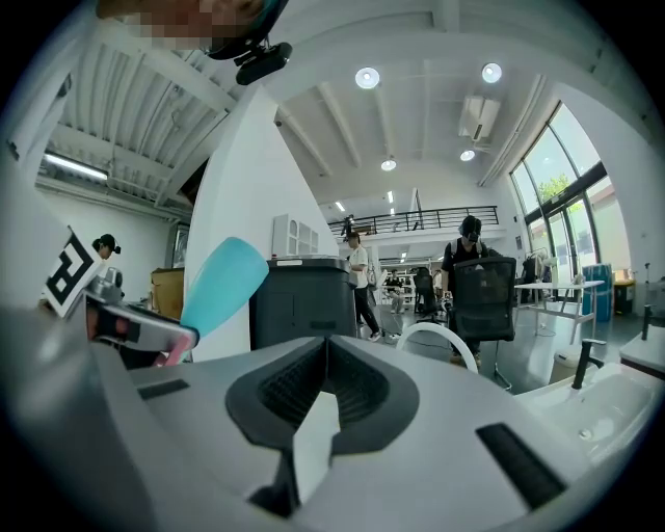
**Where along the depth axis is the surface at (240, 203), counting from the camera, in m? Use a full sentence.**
The surface at (240, 203) has a depth from the camera of 0.72 m.

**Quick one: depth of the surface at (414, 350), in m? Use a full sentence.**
The z-distance from the camera to the surface at (414, 350) is 1.70 m.

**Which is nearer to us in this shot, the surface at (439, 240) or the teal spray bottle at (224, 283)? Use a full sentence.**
Checking the surface at (439, 240) against the teal spray bottle at (224, 283), the one with less depth is the teal spray bottle at (224, 283).

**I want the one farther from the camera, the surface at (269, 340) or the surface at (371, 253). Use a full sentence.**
Seen from the camera, of the surface at (269, 340) and the surface at (371, 253) the further one is the surface at (371, 253).

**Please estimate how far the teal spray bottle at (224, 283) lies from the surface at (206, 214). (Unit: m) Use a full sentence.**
The distance from the teal spray bottle at (224, 283) to the surface at (206, 214) is 0.69 m.

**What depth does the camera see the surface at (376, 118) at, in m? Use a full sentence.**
The scene depth at the surface at (376, 118) is 3.68 m.

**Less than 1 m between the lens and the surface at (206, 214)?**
yes

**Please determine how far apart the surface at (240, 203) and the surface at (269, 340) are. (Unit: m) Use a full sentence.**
The actual distance between the surface at (240, 203) and the surface at (269, 340) is close to 0.74 m.

